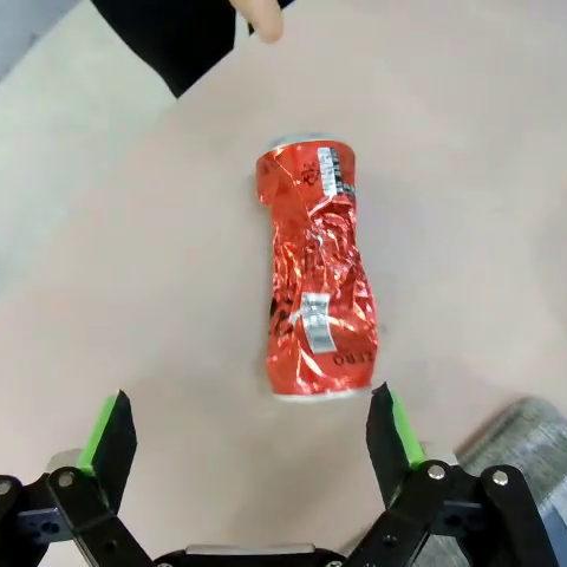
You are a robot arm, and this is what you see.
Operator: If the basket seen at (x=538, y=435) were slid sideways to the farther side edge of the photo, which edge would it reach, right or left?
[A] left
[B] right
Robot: A
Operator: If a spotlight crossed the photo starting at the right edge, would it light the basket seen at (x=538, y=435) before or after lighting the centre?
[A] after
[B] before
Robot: B
